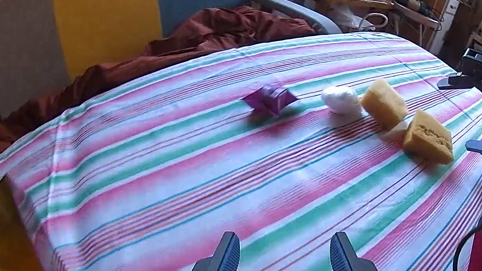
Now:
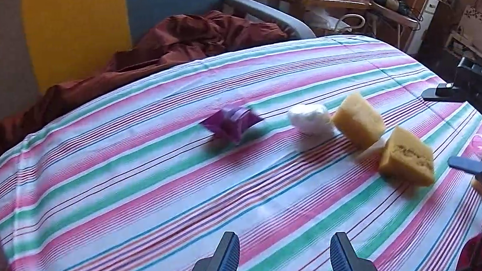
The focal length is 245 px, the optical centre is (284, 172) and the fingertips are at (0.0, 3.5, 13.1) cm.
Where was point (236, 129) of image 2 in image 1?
[276, 104]
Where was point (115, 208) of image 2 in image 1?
[160, 169]
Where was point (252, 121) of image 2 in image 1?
[289, 100]
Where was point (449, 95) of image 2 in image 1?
[459, 82]
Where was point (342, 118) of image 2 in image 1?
[370, 100]
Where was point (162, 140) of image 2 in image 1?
[206, 113]
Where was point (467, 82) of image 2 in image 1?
[473, 70]
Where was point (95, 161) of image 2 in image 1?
[138, 130]
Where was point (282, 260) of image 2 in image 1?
[318, 216]
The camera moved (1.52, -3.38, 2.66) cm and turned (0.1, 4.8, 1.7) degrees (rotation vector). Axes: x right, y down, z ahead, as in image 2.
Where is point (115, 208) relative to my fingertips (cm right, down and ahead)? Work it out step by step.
In image 1: (160, 169)
Lens distortion: too large to triangulate
Depth by eye ≈ 19.7 cm
Right of the camera ≈ -16.6 cm
Down from the camera ≈ 3.6 cm
Offset = (right, down, depth) − fingertips = (-16.6, 3.6, 19.7) − (0.0, 3.5, 13.1) = (-16.6, 0.1, 6.6) cm
Between the fingers? no
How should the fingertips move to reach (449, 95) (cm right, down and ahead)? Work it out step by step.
In image 1: (459, 82)
Lens distortion: too large to triangulate
Depth by eye ≈ 18.8 cm
Right of the camera ≈ 15.9 cm
Down from the camera ≈ -7.4 cm
Offset = (right, down, depth) − fingertips = (15.9, -7.4, 18.8) − (0.0, 3.5, 13.1) = (15.9, -10.9, 5.7) cm
Between the fingers? no
